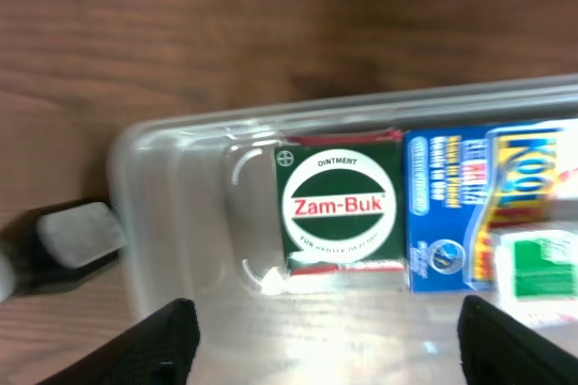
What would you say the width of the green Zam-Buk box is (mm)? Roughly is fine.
approximately 61 millimeters
